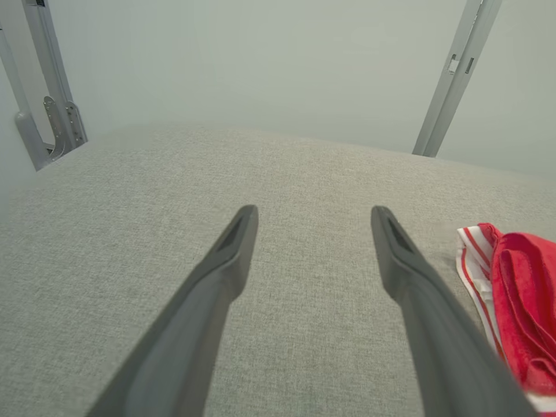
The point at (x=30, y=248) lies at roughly 226 mm from the camera.
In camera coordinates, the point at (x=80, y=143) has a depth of 816 mm.
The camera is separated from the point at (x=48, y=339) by 175 mm.
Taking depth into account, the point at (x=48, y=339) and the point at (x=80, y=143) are 806 mm apart.
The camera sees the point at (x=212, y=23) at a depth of 596 mm.
